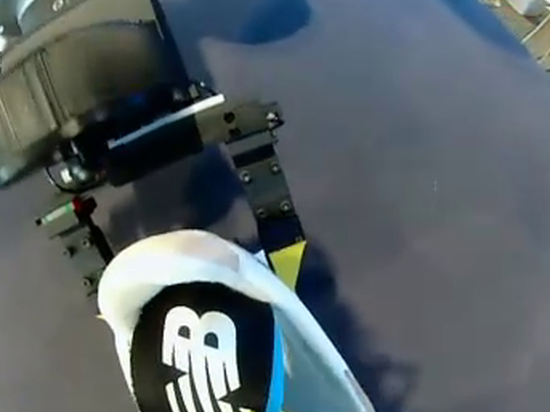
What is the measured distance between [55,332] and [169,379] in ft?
0.565

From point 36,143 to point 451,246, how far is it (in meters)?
0.238

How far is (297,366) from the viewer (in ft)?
0.390

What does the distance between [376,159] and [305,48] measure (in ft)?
0.396

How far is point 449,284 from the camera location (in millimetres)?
207

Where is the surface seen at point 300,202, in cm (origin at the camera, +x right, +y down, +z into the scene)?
(1.7, -0.2, 22.9)

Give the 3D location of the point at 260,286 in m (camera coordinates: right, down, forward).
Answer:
(-0.005, 0.028, 0.118)

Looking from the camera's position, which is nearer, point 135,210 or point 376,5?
point 135,210

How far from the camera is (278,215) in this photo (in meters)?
0.163

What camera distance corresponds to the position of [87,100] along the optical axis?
74mm

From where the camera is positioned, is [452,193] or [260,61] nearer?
[452,193]

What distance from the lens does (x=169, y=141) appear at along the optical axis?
0.138 meters

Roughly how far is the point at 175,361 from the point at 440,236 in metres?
0.192

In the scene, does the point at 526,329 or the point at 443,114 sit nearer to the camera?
the point at 526,329

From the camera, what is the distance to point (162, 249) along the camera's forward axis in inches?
4.39

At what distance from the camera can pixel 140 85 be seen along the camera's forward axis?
8.4 centimetres

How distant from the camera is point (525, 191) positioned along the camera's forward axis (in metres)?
0.228

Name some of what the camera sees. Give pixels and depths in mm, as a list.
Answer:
- black insole [199,366]: 103 mm
